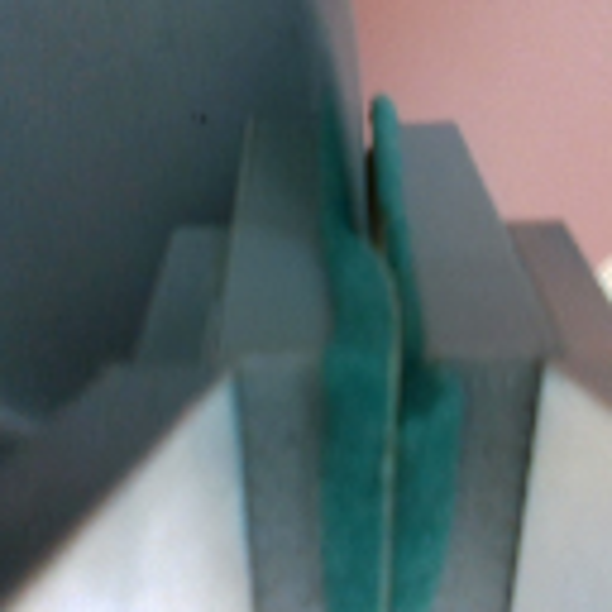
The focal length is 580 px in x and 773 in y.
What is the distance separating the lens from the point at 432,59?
0.183 metres

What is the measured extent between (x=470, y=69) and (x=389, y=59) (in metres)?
0.027

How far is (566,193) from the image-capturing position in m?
0.204

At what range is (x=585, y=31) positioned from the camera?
186 millimetres

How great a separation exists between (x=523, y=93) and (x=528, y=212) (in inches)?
1.23

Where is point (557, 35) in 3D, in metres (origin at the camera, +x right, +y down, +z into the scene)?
(0.080, -0.065, 0.186)

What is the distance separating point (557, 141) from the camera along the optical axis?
0.650 feet

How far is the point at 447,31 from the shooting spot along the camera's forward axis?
0.181m

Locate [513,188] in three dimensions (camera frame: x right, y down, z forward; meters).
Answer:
(0.072, -0.032, 0.202)

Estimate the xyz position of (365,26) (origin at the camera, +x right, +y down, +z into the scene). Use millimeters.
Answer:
(18, -64, 176)

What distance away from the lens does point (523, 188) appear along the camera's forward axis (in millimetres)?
202

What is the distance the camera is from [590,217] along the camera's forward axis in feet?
0.684

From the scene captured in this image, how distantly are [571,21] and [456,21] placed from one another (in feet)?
0.123

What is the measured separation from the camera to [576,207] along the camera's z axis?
0.207 meters

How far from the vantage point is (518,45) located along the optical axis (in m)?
0.185
